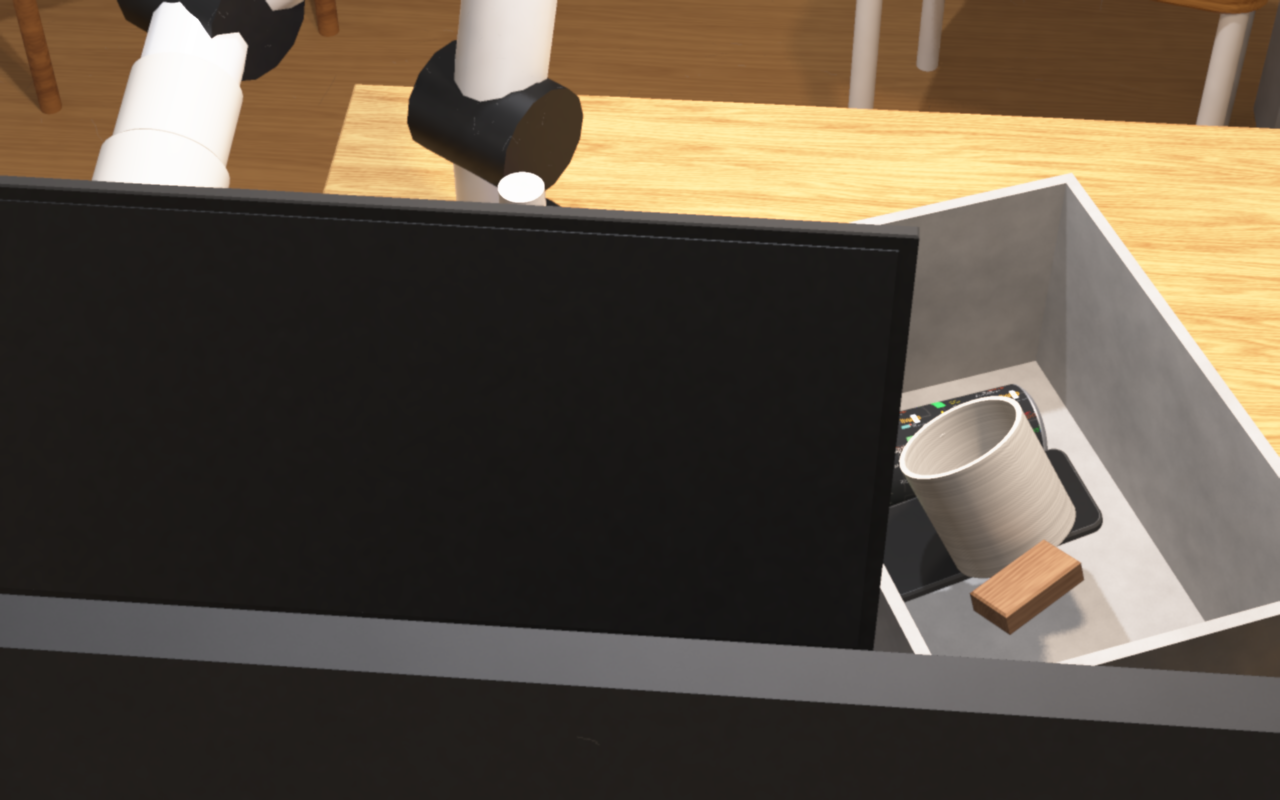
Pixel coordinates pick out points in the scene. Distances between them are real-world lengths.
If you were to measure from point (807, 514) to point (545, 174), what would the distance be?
49.9cm

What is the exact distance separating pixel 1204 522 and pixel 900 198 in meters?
0.437

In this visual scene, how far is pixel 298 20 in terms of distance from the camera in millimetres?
1464

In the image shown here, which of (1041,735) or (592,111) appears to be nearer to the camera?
(1041,735)

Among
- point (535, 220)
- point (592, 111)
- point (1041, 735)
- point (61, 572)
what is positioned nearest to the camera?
point (1041, 735)

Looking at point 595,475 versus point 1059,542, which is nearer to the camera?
point 595,475

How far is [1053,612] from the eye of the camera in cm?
140.7

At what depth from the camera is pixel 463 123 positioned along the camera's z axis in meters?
1.510

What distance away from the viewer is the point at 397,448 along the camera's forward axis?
3.668 feet

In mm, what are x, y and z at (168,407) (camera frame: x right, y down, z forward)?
(-242, 4, 1112)

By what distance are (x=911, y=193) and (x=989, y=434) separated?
0.417 m

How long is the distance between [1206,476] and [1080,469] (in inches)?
5.97

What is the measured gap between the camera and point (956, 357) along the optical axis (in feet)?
5.053

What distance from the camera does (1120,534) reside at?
4.769ft

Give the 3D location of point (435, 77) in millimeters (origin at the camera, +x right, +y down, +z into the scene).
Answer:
(-144, -227, 1524)

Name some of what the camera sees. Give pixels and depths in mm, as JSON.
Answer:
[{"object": "mug", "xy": [988, 490], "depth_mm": 1267}]

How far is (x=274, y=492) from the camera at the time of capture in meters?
1.152

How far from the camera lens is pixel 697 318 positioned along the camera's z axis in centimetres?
103.2
